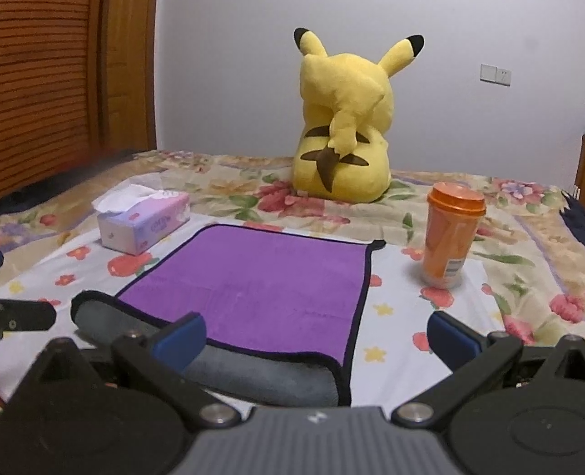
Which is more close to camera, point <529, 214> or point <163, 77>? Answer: point <529, 214>
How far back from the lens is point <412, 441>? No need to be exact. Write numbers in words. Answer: five centimetres
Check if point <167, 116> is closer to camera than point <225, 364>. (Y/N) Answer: N
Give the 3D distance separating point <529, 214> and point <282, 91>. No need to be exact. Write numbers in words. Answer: one hundred forty centimetres
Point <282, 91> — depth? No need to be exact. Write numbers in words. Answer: one hundred seventy-one centimetres
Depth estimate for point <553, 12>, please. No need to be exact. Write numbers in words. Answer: one hundred five centimetres
